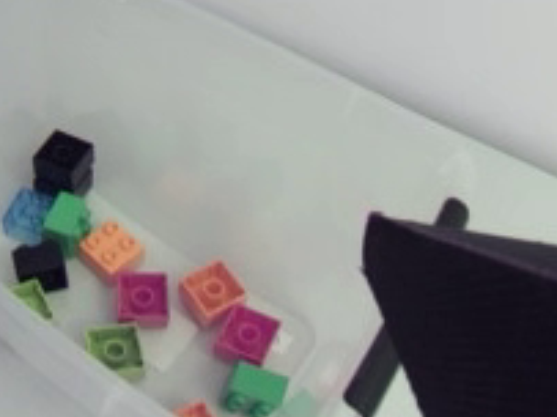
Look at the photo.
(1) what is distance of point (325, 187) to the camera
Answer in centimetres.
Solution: The depth is 33.9 cm.
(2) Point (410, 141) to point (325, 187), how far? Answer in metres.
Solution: Estimated: 0.060 m.
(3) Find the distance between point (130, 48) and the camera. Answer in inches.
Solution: Around 13.6 in.
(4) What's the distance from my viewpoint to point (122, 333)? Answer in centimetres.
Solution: Point (122, 333) sits about 36.5 cm away.
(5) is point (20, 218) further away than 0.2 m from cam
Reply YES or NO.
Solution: YES
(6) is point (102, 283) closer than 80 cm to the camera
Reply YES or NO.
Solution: YES
